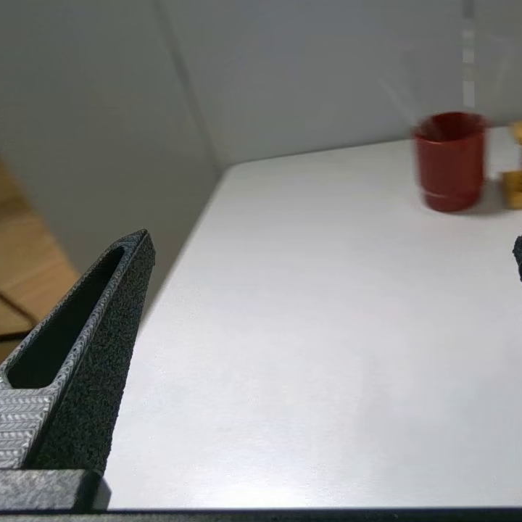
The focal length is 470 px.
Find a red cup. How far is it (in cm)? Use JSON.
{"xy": [441, 149], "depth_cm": 48.2}
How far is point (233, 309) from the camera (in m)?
0.48
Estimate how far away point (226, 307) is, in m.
0.48
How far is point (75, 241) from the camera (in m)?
0.95
